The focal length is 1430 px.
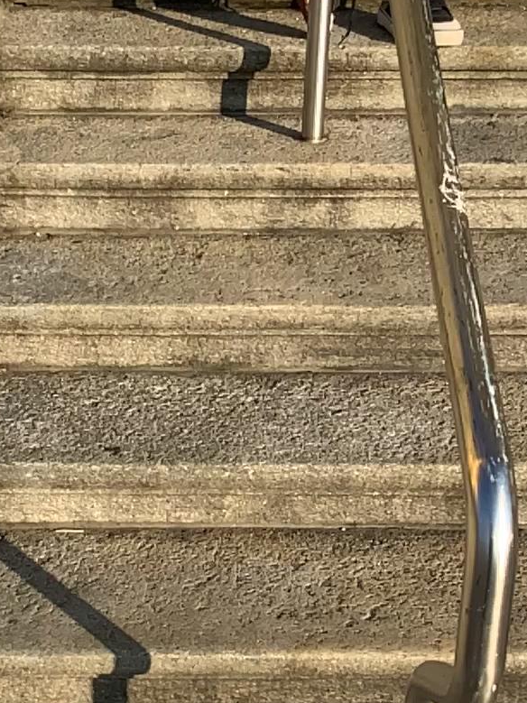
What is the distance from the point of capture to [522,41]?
3.11 m

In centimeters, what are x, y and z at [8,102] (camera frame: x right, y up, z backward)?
(-50, 49, -286)

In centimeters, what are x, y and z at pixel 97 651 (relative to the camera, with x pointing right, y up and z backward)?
(-24, -43, -205)

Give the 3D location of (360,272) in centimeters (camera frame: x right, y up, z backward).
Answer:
(18, 14, -265)

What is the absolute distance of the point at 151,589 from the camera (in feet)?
7.10

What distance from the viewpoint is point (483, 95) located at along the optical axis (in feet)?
9.63

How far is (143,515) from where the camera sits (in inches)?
87.1

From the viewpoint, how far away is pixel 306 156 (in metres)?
2.84

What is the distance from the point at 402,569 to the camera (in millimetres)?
2227

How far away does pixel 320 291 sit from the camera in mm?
2585

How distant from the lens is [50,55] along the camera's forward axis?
9.96 ft

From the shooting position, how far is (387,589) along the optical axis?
2.20 m
